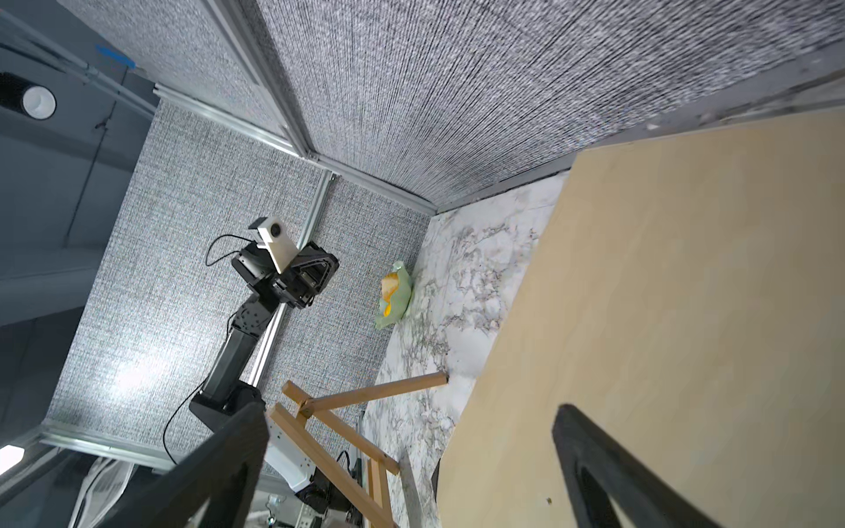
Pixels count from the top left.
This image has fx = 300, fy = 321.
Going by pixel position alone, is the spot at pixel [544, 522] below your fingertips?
Yes.
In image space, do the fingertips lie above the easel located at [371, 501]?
Yes.
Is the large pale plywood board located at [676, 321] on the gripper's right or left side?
Right, as far as I can tell.
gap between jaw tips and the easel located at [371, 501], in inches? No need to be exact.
Distance is 18 inches.
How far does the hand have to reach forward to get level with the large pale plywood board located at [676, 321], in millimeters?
About 95 millimeters along the axis.
